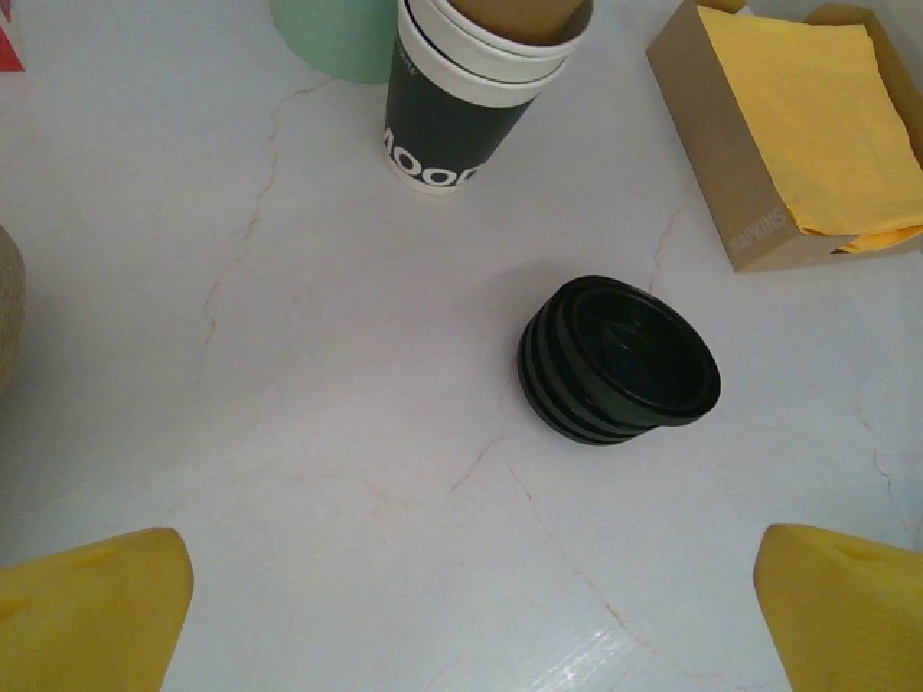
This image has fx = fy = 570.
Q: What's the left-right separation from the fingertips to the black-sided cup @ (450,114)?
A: 0.9 centimeters to the left, more or less.
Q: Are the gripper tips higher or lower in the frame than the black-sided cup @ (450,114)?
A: In the frame, the gripper tips appear lower than the black-sided cup @ (450,114).
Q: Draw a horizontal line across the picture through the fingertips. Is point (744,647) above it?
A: No.
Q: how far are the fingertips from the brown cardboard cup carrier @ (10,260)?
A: Looks like 22.5 centimeters.
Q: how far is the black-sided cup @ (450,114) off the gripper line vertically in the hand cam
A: You need 5.4 centimeters up.
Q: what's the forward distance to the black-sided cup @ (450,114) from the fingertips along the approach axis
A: Approximately 23.0 centimeters.
